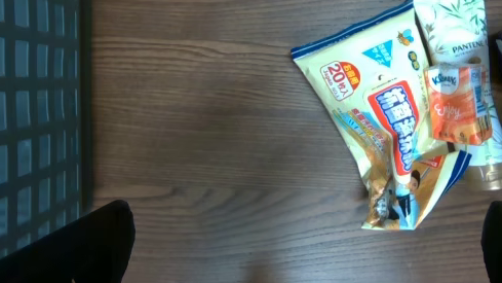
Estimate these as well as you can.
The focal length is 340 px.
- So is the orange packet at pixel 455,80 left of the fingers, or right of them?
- right
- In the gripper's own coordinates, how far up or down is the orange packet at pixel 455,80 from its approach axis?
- down: 0.045 metres
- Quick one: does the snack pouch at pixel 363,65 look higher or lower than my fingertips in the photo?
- higher
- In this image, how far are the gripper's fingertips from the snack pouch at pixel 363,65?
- 0.251 metres
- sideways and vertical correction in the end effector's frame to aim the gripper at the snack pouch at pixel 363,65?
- right: 0.061 metres, then down: 0.040 metres
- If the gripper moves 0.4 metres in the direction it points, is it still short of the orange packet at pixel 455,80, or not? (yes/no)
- no
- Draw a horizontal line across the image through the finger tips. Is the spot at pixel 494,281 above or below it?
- below
